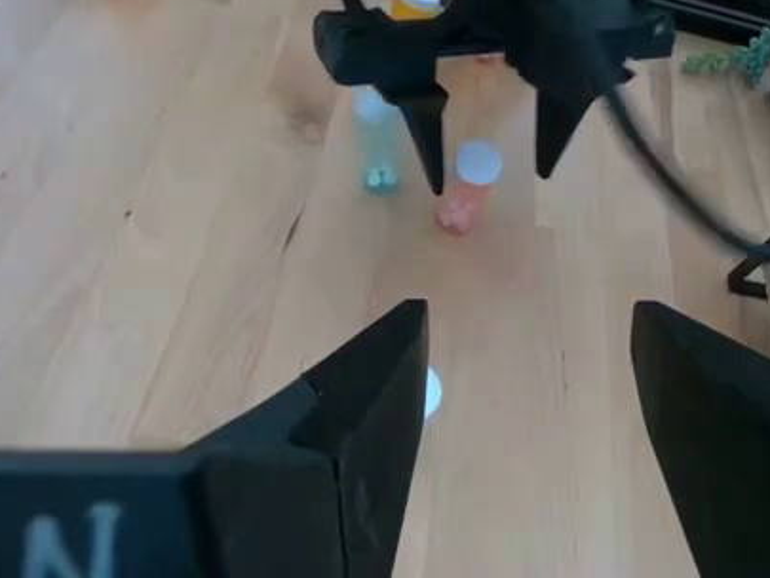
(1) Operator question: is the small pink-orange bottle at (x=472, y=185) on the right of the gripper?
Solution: no
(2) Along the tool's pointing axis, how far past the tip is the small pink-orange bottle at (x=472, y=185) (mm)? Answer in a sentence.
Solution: Projected onto the approach axis, the distance from the fingertips to the small pink-orange bottle at (x=472, y=185) comes to 223 millimeters.
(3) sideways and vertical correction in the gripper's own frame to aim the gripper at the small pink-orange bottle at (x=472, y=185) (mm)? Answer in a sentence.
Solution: To line the gripper up with the small pink-orange bottle at (x=472, y=185) in its own frame, it should move 12 millimeters left and 37 millimeters down.
